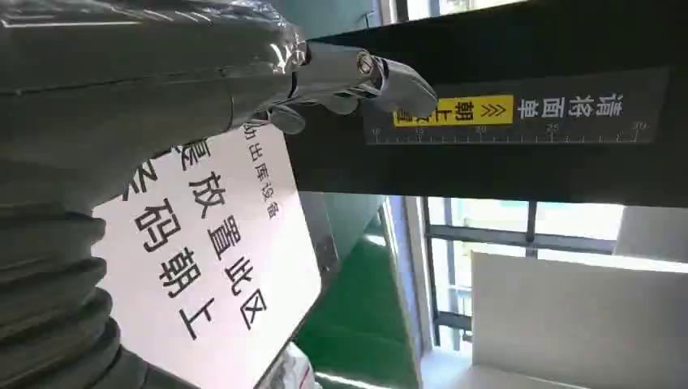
3D dist the spot at (165, 173) to the spot at (480, 124) (cm): 21.3
the spot at (571, 26) range from camera (cm): 19.7
viewer distance to the spot at (501, 131) (cm): 24.0
proximity winner the spot at (150, 182) vs the spot at (480, 124): spot at (150, 182)
direct distance the spot at (501, 131)–the spot at (571, 26) (cm): 7.1
